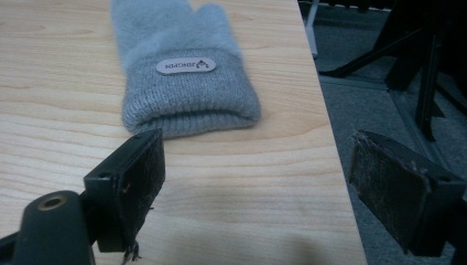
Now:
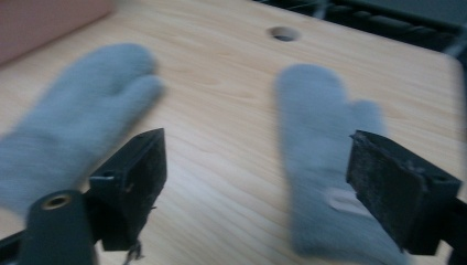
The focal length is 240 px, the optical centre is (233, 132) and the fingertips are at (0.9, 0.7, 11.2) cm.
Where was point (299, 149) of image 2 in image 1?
[134, 50]
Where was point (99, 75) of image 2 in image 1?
out of view
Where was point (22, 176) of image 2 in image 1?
out of view
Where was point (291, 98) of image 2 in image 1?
[122, 8]
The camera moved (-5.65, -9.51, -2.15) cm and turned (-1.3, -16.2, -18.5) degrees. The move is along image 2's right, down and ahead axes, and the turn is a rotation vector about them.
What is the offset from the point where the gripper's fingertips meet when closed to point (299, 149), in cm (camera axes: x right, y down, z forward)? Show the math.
Same point in image 1: (134, 50)
Lens distortion: small
With the camera's turn undone = (134, 50) rotated by (1.3, 16.2, 18.5) degrees = (235, 33)
Parallax in y = 33 - 149 = -116 px
Pixels from centre = 33 - 132 = -99 px
Depth = (focal length · move down - pixels from centre · move ahead) / parallax = (240 · (-9.51) - (-99) · (-2.15)) / (-116) = (-2282.4 - 212.85) / (-116) = -2495.25 / (-116) = 21.5 cm
Right of the camera = (x - centre x) · depth / focal length = (299 - 233) · 21.5 / 240 = 5.9 cm
Down from the camera = (y - centre y) · depth / focal length = (149 - 132) · 21.5 / 240 = 1.5 cm
Offset = (right, down, depth) - fingertips = (5.9, 1.5, 21.5) - (0.9, 0.7, 11.2) = (5.0, 0.8, 10.3) cm
Between the fingers? no
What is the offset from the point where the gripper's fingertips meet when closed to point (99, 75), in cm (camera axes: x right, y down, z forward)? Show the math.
Same point in image 1: out of view, so can't triangulate
Depth ≈ 24.8 cm
Right of the camera = (x - centre x) · depth / focal length = (99 - 233) · 24.8 / 240 = -13.8 cm
Down from the camera = (y - centre y) · depth / focal length = (75 - 132) · 24.8 / 240 = -5.9 cm
Offset = (right, down, depth) - fingertips = (-13.8, -5.9, 24.8) - (0.9, 0.7, 11.2) = (-14.7, -6.6, 13.6) cm
Between the fingers? no
